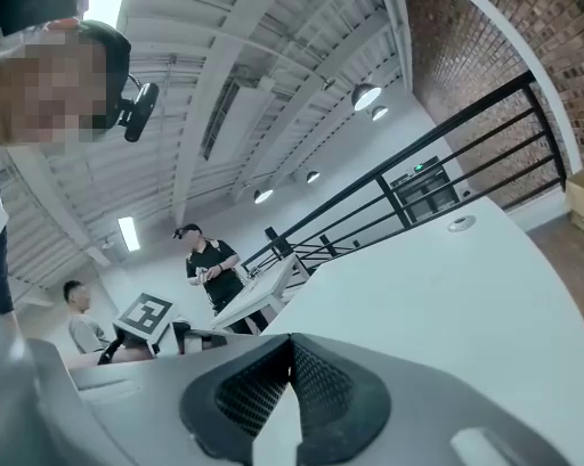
between point 237,177 and point 180,169 which is further from camera point 237,177
what's the real distance point 237,197 to point 180,161
(Unit: feet) Leave out the unit. 7.9
Find the distance between point 268,166 and the camera. (Unit: feet) Leave out the unit. 16.5
At what distance from the camera does point 157,202 appear (feet)? Leave out the unit. 9.6
